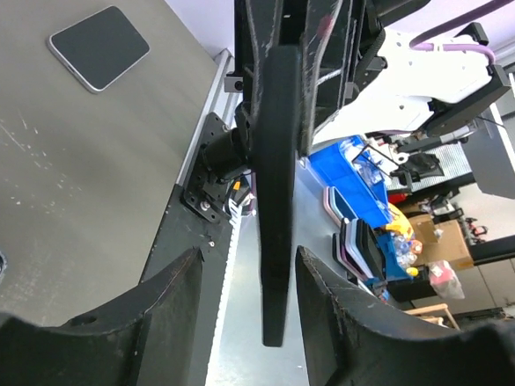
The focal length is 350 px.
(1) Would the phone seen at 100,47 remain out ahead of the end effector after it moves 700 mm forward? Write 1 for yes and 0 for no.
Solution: 0
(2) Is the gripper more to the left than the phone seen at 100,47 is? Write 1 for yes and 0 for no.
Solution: 0
